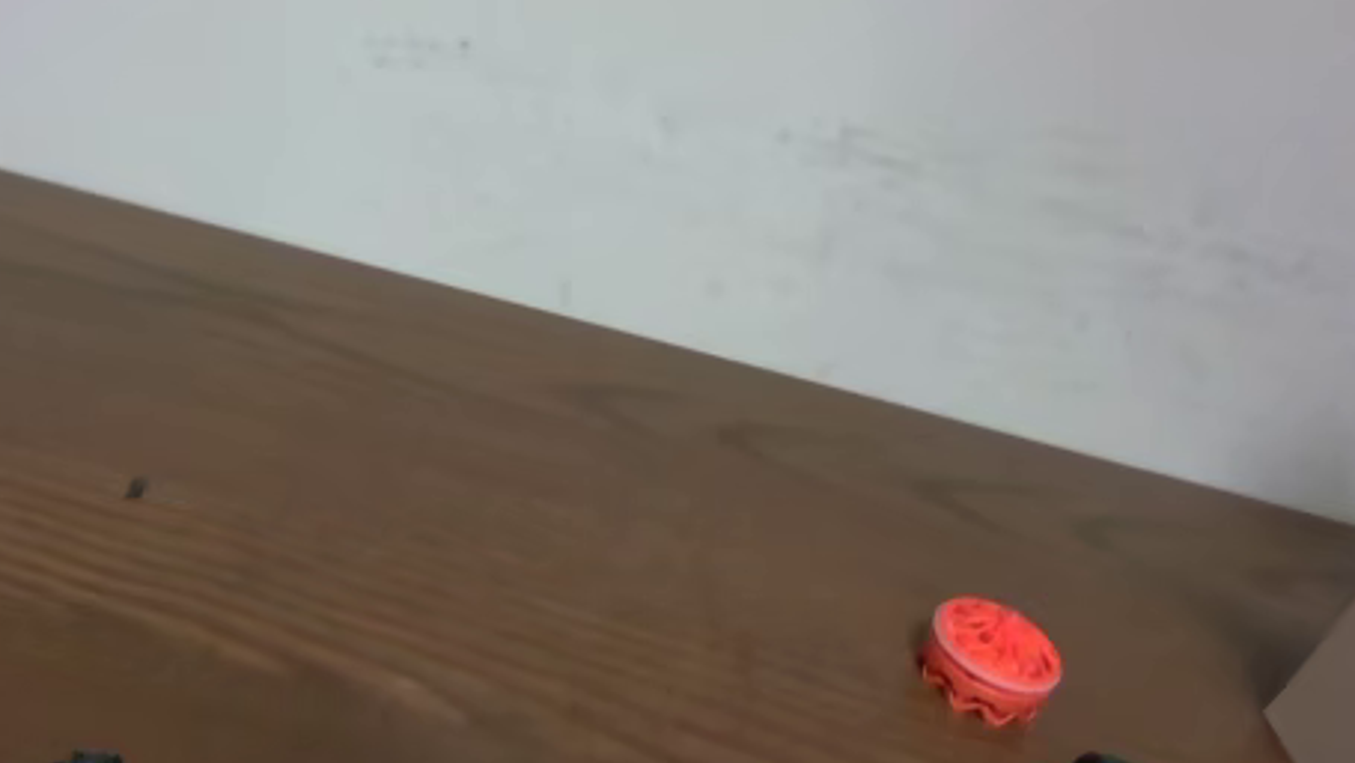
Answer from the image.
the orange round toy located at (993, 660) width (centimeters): 5
